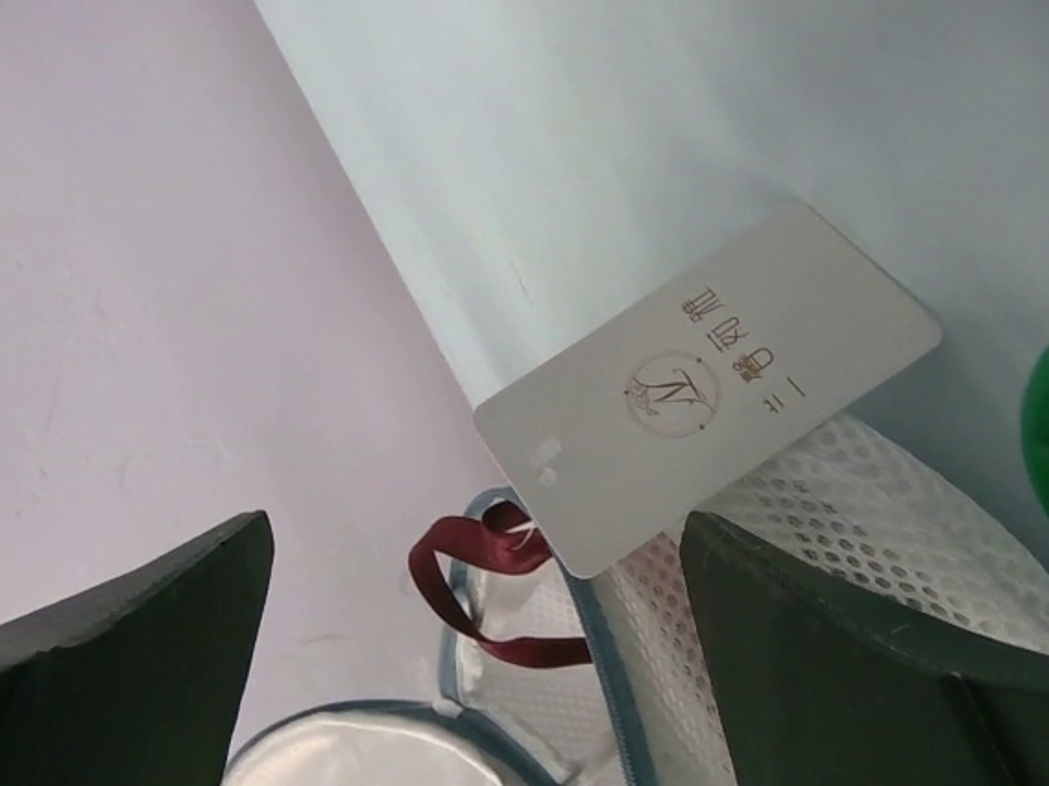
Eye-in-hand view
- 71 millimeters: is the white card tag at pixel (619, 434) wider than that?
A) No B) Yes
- A
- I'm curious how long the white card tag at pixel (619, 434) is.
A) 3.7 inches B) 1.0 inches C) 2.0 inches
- A
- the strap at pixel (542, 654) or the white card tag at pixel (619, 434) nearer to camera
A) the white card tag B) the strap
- A
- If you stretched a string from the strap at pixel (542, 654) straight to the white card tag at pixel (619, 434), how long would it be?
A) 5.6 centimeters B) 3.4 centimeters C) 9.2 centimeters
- C
